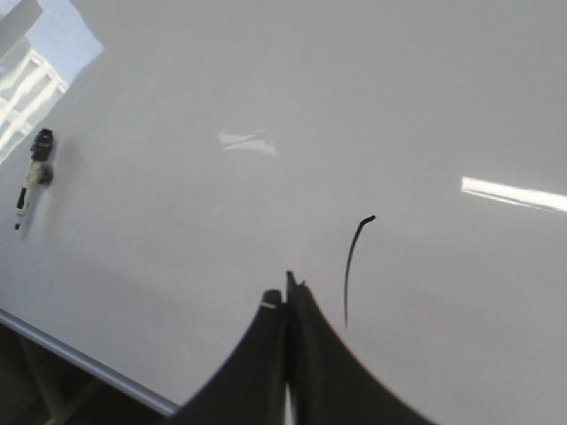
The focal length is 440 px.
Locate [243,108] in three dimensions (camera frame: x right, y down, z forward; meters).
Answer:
(-0.041, -0.102, 0.473)

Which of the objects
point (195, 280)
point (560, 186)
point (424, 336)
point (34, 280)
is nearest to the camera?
point (560, 186)

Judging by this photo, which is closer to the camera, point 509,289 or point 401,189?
point 509,289

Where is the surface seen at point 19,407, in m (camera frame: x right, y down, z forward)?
(-0.642, 0.504, 1.077)

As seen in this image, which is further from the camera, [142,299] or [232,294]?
[142,299]

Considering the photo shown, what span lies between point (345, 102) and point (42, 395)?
1.121m

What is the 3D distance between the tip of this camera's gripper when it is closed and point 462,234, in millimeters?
298

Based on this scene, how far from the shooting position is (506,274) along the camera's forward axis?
35.8 centimetres

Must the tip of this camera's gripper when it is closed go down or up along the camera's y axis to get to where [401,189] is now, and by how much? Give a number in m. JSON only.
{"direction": "up", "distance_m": 0.044}

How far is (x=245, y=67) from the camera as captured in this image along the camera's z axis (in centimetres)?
47.4

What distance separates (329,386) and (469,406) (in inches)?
14.13

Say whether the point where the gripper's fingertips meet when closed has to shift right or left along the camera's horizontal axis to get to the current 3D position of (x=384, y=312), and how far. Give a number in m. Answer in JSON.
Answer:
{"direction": "right", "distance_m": 0.091}

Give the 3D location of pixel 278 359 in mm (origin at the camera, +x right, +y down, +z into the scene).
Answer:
(0, 30, 83)

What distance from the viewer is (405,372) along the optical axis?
1.273ft

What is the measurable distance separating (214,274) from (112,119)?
0.793 ft

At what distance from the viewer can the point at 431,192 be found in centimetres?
38.6

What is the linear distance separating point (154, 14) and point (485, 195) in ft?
1.393

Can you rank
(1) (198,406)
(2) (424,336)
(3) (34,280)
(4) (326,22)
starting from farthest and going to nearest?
1. (3) (34,280)
2. (4) (326,22)
3. (2) (424,336)
4. (1) (198,406)

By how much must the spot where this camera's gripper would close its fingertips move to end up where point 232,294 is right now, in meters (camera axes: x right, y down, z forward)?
(-0.055, 0.067, 0.350)

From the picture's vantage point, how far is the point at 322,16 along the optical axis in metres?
0.439

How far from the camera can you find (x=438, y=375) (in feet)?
1.236

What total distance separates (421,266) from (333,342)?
32.2 centimetres

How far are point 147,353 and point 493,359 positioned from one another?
1.199ft

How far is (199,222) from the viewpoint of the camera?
0.489 m

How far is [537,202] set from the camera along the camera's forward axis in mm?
351

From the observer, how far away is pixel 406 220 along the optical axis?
0.393 meters

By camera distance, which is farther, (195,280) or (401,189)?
(195,280)
